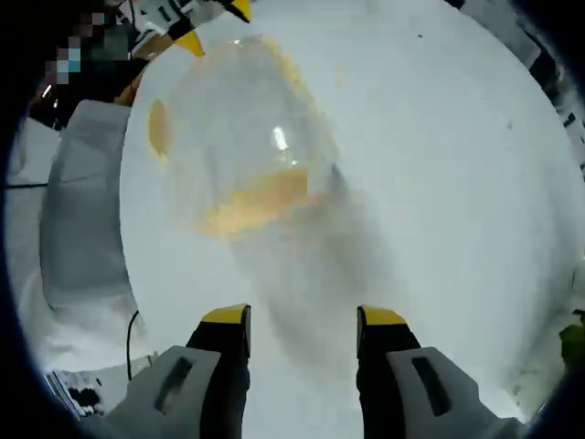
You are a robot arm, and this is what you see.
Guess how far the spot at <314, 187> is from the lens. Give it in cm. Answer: 15.9
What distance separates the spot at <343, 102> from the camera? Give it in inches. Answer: 6.4
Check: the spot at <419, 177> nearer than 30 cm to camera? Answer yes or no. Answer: Yes.
